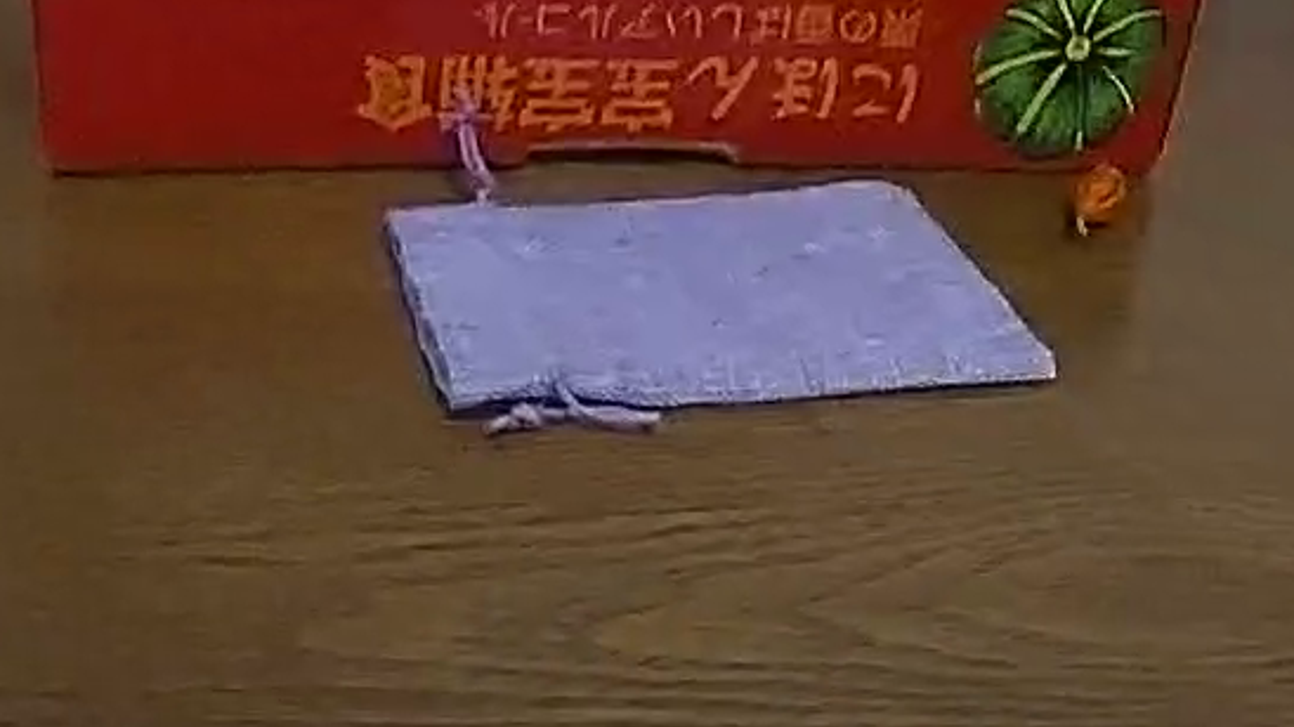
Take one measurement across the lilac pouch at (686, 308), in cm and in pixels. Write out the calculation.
Physical size: about 14.2 cm
Endpoints: (413, 319), (1000, 296)
Apparent size = sqrt((1000 - 413)^2 + (319 - 296)^2) = 587 px
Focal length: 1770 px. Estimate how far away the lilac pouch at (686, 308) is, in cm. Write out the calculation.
Distance from the camera = focal length * physical size / apparent size = 1770 * 14.2 / 587 = 42.8 cm
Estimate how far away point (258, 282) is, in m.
0.402
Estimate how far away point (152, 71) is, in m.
0.427
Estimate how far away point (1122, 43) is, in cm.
49.5
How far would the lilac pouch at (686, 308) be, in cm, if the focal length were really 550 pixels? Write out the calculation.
Distance from the camera = focal length * physical size / apparent size = 550 * 14.2 / 587 = 13.3 cm
